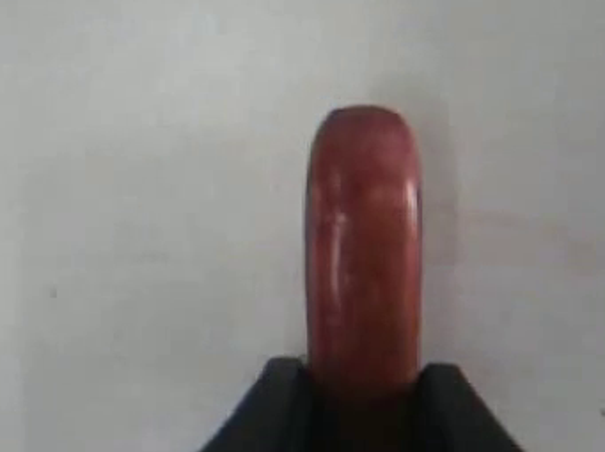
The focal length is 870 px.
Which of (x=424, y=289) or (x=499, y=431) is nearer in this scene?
(x=499, y=431)

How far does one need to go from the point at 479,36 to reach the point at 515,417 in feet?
0.18

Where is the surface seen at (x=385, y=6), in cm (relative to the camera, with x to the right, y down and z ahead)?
(1.2, -3.1, 12.1)

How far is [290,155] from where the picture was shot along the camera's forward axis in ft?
0.41

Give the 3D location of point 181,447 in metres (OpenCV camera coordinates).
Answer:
(-0.018, 0.034, 0.136)

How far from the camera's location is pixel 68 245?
134 mm

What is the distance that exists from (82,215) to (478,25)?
0.210 feet

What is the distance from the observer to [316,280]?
0.347ft

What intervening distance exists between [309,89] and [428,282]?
33 mm

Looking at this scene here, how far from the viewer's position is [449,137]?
12.2 centimetres

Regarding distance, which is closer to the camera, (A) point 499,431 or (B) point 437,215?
(A) point 499,431

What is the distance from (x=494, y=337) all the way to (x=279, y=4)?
0.06 metres

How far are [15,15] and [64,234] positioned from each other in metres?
0.03

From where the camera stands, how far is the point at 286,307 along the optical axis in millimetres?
130

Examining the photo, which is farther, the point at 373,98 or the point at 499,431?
the point at 373,98

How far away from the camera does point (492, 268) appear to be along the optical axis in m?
0.12

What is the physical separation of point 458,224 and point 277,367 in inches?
1.30

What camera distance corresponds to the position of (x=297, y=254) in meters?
0.13

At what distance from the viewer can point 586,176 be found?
0.394 feet

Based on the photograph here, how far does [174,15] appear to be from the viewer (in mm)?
125

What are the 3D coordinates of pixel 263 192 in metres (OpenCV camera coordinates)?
(-0.006, -0.005, 0.128)
